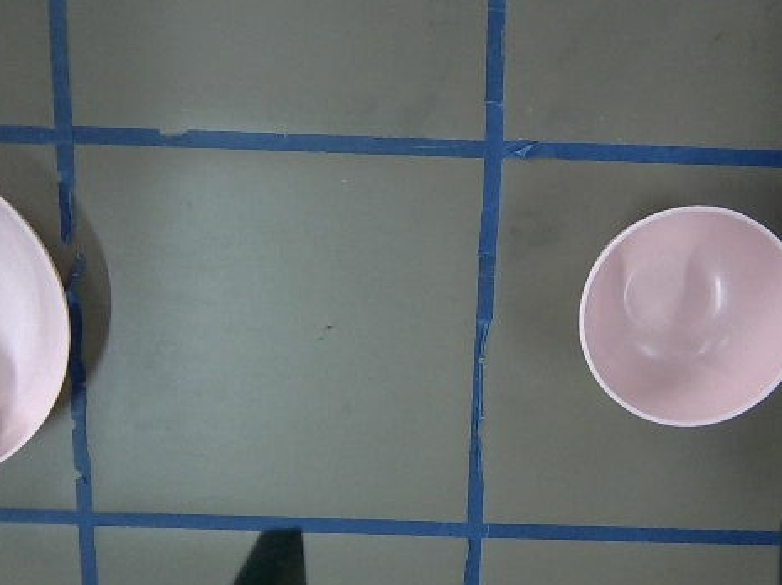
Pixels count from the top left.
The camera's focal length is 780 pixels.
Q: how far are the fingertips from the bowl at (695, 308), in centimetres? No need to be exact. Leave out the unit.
32
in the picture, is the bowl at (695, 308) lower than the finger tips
no
